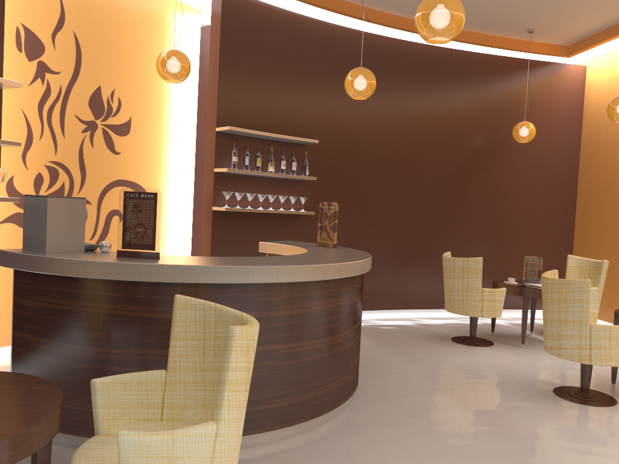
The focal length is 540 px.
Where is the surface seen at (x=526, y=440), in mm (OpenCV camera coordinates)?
(1423, 1367, 3520)

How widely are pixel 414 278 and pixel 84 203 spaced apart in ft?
17.0

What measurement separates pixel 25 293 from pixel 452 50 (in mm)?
6426

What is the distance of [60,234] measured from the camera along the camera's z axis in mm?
3214

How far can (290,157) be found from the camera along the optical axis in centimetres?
656

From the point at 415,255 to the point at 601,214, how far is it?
8.87ft

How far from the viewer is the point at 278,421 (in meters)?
3.27

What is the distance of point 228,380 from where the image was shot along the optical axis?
187cm

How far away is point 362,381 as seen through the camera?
4.56 metres

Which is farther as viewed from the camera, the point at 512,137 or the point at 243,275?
the point at 512,137

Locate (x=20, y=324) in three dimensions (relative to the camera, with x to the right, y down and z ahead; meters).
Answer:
(-1.72, 0.55, 3.20)

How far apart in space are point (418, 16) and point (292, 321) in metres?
1.98

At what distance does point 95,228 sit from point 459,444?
13.7ft

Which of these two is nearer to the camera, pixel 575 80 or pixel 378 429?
pixel 378 429

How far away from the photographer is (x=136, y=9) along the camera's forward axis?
5870mm

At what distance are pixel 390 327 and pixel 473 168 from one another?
2.70 meters

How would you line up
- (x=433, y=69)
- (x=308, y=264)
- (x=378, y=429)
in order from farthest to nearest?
1. (x=433, y=69)
2. (x=378, y=429)
3. (x=308, y=264)

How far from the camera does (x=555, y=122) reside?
7.99 m

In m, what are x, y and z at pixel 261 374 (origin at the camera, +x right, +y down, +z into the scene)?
(-0.29, 0.85, 3.18)

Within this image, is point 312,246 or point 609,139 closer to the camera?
point 312,246

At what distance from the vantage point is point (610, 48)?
24.4 ft

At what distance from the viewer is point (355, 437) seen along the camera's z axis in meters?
3.43

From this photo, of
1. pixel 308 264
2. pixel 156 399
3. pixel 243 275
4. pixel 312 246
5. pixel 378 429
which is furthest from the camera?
pixel 312 246
